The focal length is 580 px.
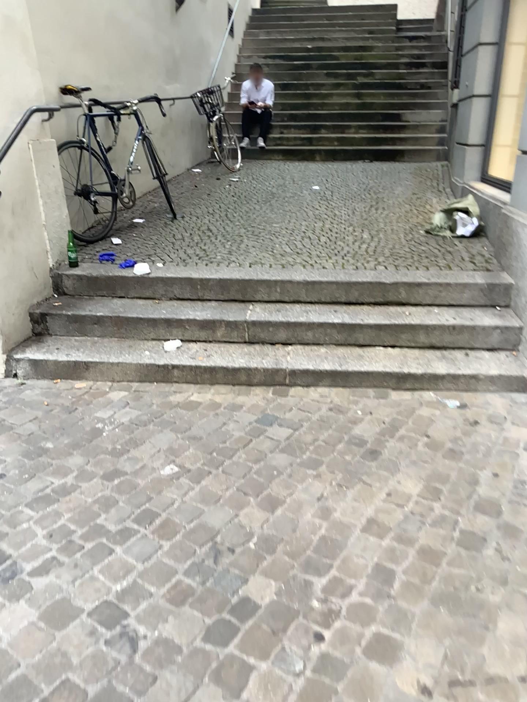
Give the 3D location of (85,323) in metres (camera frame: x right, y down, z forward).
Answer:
(-1.01, -0.11, 3.31)

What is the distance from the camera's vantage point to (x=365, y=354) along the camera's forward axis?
9.89ft

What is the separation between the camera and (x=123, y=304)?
131 inches

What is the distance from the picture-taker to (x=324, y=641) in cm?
154

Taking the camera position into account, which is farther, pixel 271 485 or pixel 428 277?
pixel 428 277

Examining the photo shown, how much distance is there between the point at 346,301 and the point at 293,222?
1.56 metres

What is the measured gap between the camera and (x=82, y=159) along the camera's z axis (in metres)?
4.03

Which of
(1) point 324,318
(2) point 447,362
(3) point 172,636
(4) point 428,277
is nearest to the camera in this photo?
(3) point 172,636

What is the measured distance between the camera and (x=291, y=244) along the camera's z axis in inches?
165

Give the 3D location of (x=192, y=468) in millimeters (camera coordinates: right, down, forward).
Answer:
(-276, 494, 2277)

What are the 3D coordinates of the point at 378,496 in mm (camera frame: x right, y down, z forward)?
(423, 557, 2105)

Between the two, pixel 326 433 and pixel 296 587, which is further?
pixel 326 433

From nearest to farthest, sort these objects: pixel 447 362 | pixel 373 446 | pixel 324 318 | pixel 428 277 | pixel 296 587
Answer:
pixel 296 587
pixel 373 446
pixel 447 362
pixel 324 318
pixel 428 277

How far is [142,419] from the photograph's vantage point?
266cm

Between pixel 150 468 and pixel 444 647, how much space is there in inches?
48.4

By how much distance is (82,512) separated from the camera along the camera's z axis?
204cm

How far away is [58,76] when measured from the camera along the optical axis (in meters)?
3.68

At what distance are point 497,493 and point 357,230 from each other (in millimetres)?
2798

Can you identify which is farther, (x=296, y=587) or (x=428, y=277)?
(x=428, y=277)

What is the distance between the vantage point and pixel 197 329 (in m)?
3.22

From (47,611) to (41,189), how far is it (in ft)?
8.00

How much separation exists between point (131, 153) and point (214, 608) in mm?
3904

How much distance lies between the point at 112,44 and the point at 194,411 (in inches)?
126
